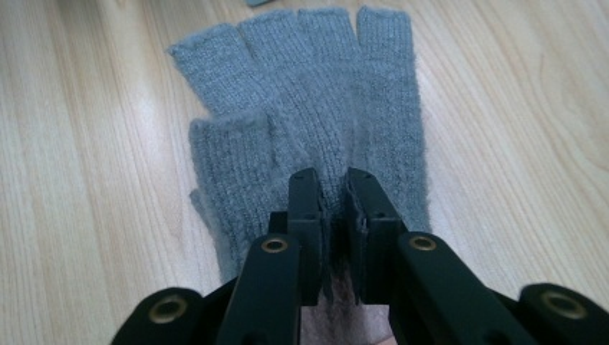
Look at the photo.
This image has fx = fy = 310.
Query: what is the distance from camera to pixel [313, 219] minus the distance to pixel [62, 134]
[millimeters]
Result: -89
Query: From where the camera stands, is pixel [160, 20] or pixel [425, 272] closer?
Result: pixel [425, 272]
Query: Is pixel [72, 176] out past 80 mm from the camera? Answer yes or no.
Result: yes
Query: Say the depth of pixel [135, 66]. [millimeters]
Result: 177
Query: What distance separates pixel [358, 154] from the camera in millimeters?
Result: 145
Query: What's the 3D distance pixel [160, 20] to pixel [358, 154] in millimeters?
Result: 142
